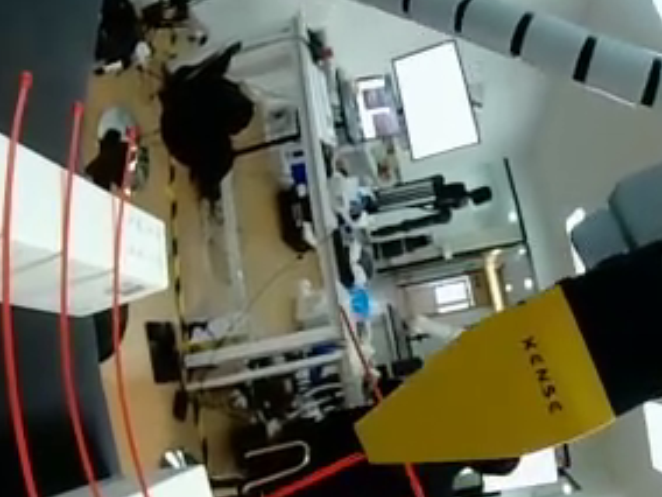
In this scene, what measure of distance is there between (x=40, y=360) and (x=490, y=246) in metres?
5.150

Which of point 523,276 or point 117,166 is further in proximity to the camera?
point 523,276

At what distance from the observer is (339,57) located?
3.530 metres

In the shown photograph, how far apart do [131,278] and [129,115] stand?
190.1 cm

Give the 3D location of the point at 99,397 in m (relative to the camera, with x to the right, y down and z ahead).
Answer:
(-0.228, 0.130, 0.421)

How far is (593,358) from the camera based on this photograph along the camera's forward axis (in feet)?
0.238

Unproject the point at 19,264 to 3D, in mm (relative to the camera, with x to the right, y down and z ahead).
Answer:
(-204, 0, 276)

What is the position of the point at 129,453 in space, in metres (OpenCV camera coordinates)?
(-0.708, 0.646, 1.462)

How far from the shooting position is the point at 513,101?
4528 mm

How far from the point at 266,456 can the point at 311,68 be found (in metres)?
1.592

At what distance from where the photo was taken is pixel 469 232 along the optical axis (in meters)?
5.242

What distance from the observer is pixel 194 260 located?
234.8cm

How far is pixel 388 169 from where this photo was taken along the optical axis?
17.013 ft

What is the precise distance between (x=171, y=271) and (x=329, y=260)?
0.750 metres

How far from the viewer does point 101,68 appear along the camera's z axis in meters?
1.752

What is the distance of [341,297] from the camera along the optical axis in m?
1.839

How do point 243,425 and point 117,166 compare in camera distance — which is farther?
point 243,425

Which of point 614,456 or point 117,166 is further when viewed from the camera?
point 614,456

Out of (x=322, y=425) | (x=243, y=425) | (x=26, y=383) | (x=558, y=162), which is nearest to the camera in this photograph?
(x=26, y=383)

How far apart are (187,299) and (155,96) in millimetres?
1000

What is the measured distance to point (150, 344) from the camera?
1791 mm

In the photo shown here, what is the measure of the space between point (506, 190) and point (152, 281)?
17.747 feet

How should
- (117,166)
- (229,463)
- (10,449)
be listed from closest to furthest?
(10,449)
(117,166)
(229,463)
